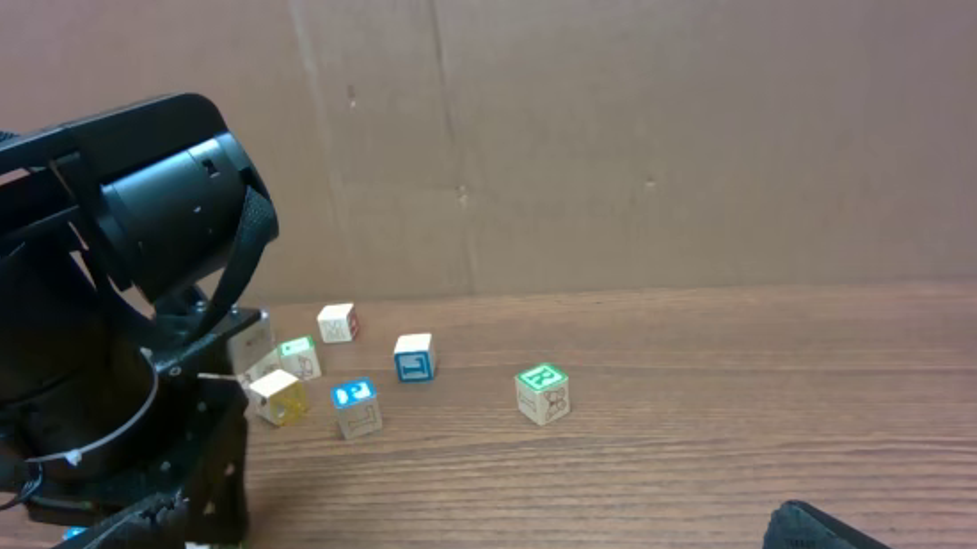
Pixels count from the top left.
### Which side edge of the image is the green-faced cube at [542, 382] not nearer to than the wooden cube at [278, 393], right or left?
left

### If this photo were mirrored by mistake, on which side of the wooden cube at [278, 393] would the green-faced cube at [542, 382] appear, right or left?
left

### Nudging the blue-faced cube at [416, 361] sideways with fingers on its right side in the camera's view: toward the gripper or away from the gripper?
away from the gripper

